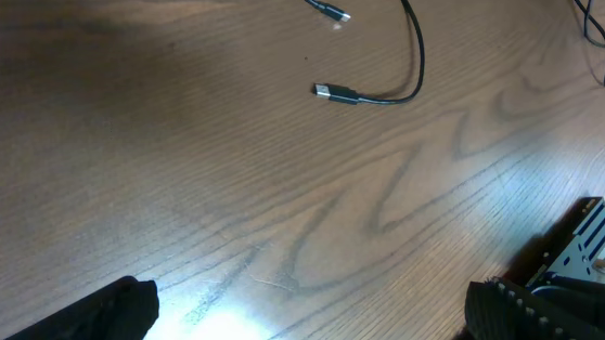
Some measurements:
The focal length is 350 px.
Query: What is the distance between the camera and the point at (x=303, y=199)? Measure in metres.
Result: It's roughly 0.298 metres from the lens.
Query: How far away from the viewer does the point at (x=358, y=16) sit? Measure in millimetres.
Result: That's 340 millimetres.
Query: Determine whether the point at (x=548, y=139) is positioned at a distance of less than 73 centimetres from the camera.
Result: yes
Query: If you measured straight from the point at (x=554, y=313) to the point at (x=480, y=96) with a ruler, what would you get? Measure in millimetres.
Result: Somewhere around 396 millimetres.
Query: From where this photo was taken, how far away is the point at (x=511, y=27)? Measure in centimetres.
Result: Its depth is about 45.1 centimetres.
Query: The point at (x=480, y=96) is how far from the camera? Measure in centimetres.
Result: The depth is 41.2 centimetres.
